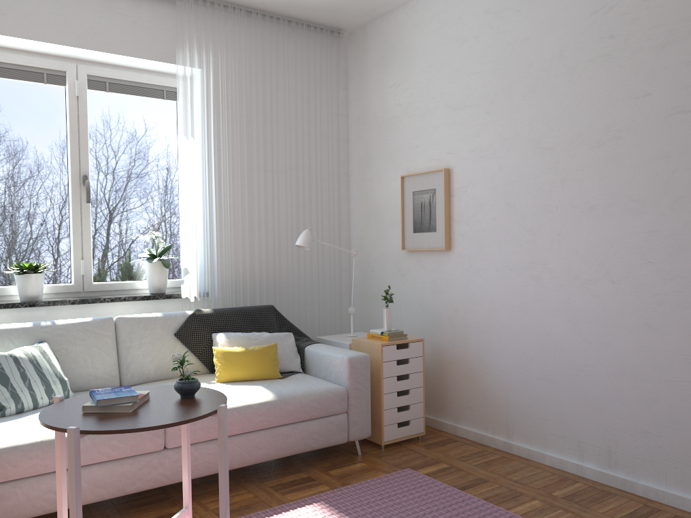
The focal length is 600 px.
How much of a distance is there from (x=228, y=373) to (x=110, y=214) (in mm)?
1441

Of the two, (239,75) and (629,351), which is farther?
(239,75)

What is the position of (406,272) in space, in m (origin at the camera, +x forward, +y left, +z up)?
(4.27, -0.43, -0.09)

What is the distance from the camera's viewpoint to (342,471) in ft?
10.7

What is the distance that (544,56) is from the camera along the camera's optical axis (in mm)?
3302

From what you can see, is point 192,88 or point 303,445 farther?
point 192,88

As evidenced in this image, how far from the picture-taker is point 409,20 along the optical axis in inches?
165

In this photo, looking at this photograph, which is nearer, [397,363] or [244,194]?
[397,363]

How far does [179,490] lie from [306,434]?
701 mm

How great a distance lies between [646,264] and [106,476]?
2658 mm

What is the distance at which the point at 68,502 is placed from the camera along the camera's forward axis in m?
2.55

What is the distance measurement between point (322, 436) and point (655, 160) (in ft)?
7.14

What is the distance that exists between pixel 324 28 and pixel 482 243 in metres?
2.12

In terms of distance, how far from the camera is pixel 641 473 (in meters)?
2.89

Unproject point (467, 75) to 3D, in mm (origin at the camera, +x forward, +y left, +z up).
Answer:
(3760, -757, 1135)

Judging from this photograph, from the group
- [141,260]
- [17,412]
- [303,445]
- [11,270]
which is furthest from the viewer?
[141,260]

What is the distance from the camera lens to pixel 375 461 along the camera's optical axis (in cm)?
341

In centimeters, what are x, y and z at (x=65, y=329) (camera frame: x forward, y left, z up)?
(329, 153, -38)

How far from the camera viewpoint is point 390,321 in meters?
3.77

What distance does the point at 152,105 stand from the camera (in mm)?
4164

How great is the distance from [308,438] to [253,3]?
291 centimetres

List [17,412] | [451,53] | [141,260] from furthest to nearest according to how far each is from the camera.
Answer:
[141,260]
[451,53]
[17,412]

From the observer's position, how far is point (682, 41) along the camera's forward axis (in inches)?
107
